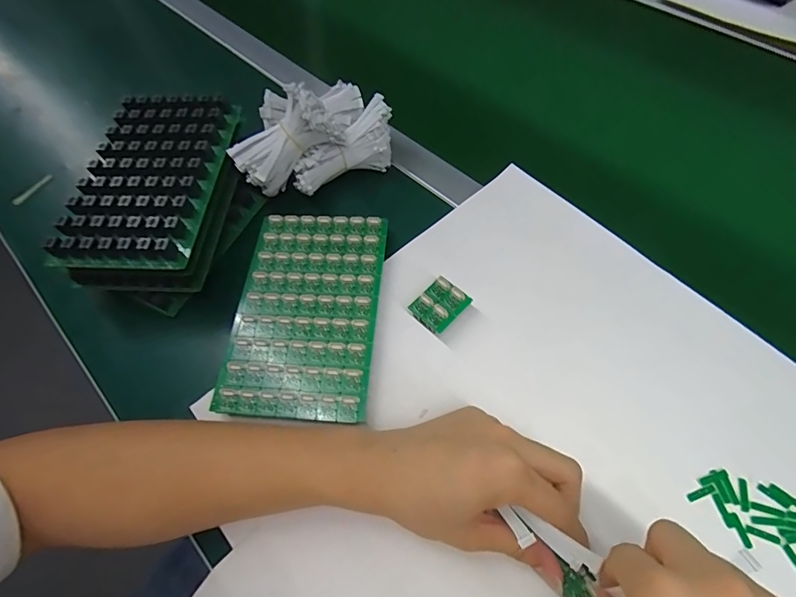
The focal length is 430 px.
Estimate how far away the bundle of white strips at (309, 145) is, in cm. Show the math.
Endpoints: (226, 150), (391, 150)
Physical size ~ 15.6 cm
Size in pixels = 391 - 226 = 165 px
Distance from the camera = focal length * physical size / size in pixels = 430 * 15.6 / 165 = 40.7 cm
